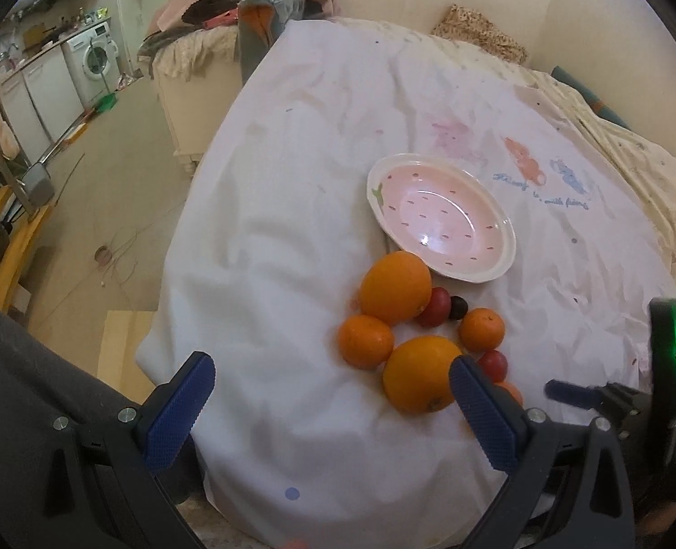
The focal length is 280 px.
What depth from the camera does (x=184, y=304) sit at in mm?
223

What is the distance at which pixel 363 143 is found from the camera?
361mm

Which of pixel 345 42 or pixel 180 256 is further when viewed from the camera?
pixel 345 42

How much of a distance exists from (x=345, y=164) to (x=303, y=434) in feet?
0.97

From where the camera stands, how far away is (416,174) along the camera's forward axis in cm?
34.9

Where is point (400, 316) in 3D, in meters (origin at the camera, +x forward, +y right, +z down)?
(0.218, 0.050, 0.033)

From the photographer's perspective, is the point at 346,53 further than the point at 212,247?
Yes

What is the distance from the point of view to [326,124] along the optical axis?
36.9 centimetres

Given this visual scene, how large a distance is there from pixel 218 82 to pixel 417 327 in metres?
0.83

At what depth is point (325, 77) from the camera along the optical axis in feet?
1.45

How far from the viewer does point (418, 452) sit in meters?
0.17

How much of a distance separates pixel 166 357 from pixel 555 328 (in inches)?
15.89

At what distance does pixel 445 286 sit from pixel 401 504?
0.21 m

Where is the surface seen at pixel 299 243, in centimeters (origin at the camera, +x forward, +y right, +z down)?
(24.7, -3.5, -2.8)

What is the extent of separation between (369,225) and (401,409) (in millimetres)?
182

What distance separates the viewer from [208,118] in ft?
2.39

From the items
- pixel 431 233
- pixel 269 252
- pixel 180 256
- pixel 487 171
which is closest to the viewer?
pixel 269 252

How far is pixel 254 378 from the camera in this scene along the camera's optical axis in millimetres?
186

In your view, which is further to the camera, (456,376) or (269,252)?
(269,252)

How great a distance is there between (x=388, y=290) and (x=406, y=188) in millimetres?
183

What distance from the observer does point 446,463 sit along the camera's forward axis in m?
0.17

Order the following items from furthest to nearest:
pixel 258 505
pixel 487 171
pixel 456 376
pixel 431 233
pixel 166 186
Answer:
pixel 166 186 → pixel 487 171 → pixel 431 233 → pixel 258 505 → pixel 456 376

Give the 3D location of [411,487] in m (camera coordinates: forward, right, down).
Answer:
(0.156, 0.056, 0.157)
